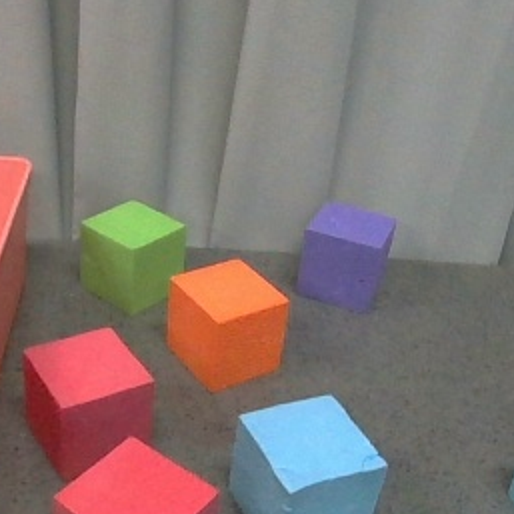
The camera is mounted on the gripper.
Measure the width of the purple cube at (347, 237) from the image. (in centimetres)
Approximately 6.6 cm.
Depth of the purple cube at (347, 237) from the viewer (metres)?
Approximately 0.628 m.
